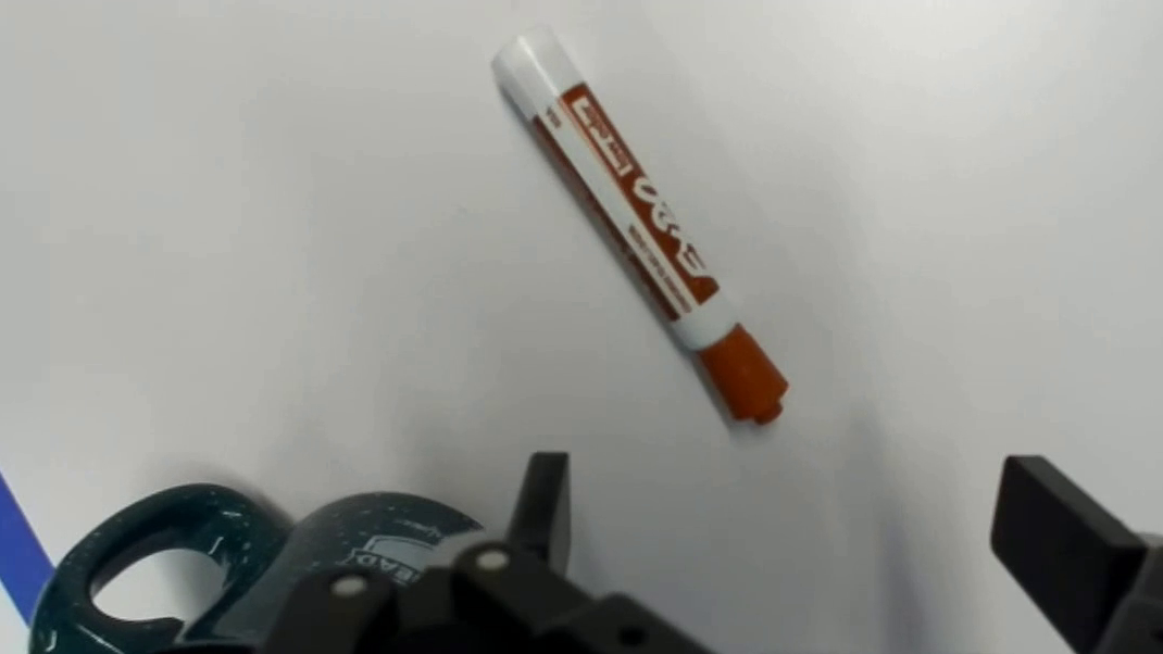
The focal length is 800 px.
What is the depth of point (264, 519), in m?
0.25
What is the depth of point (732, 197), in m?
0.22
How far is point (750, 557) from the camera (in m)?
0.25
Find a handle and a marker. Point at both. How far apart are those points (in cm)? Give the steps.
Handle: pixel (196, 517), depth ≈ 24.8 cm
Marker: pixel (544, 85), depth ≈ 21.3 cm
Difference across the image ≈ 16.5 cm
Depth difference = 24.8 - 21.3 = 3.5 cm
Straight-line distance = √(difference across the image² + depth difference²) = √(16.5² + 3.5²) = 16.9 cm
